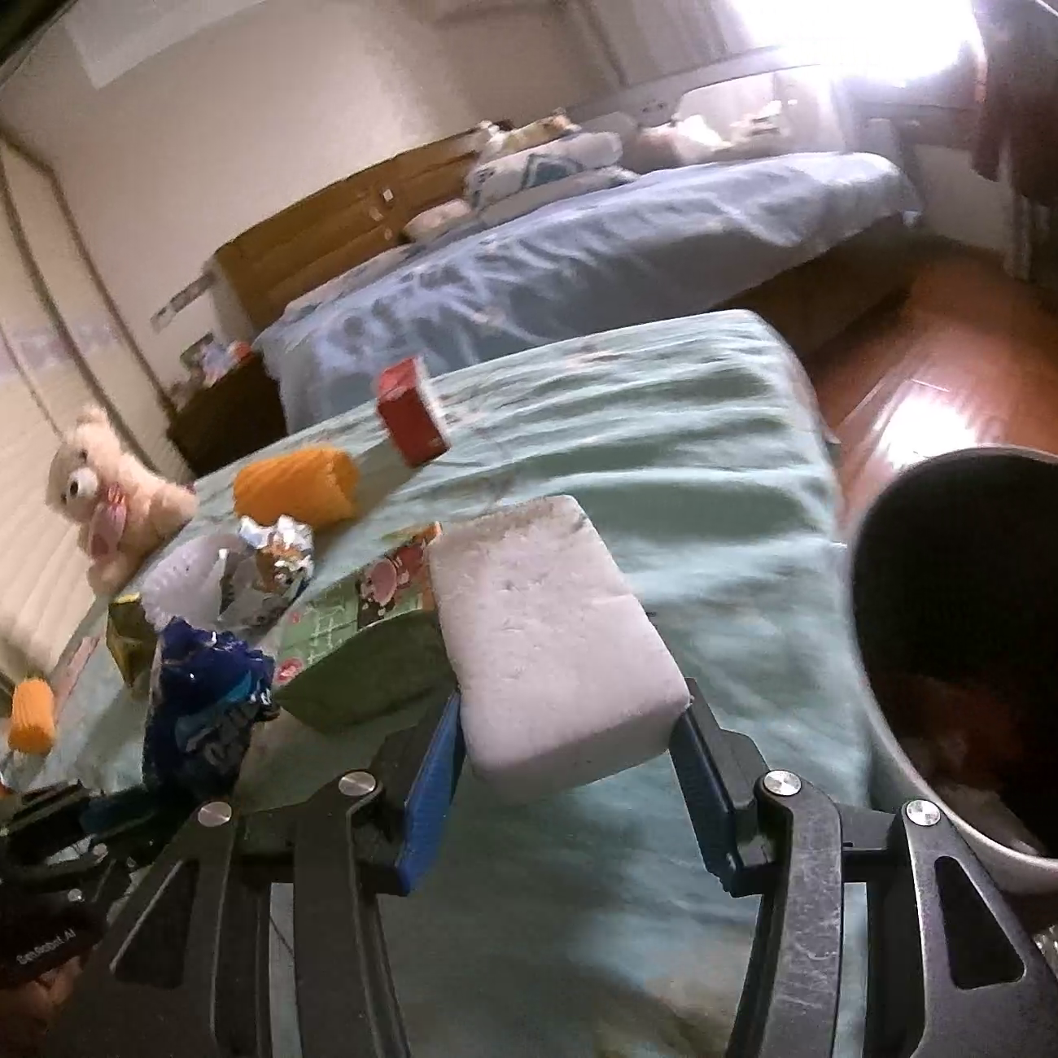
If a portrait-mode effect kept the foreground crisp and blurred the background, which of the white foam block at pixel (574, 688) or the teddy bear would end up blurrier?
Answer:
the teddy bear
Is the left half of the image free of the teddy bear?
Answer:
no
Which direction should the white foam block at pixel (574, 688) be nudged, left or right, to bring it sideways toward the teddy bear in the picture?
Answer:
left
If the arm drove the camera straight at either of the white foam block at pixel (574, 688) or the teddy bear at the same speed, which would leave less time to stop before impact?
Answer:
the white foam block
